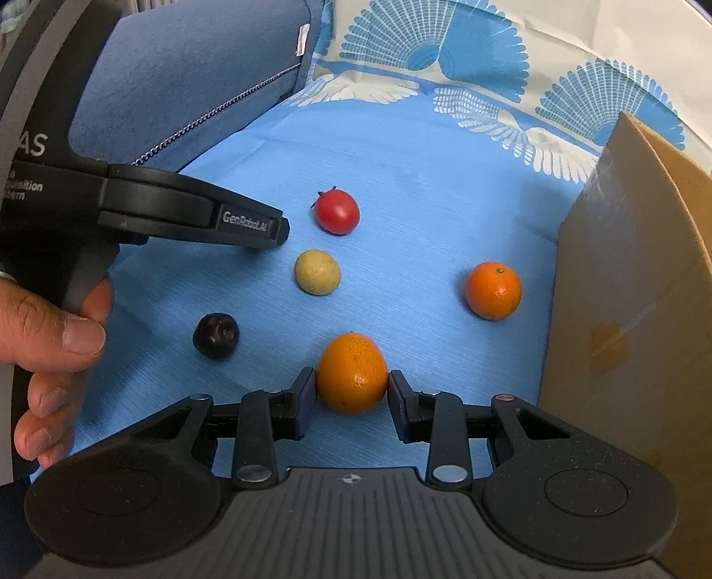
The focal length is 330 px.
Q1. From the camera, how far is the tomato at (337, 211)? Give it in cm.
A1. It's 23.0 cm away.

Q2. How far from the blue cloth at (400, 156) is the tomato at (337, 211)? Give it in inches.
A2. My estimate is 4.8 in.

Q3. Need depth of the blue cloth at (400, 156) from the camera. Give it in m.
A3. 0.303 m.

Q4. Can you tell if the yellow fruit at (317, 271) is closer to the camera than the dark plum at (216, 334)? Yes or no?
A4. No.

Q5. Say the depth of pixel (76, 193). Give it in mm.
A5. I'd say 66 mm.

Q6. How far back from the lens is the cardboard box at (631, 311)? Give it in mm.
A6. I'd estimate 116 mm.

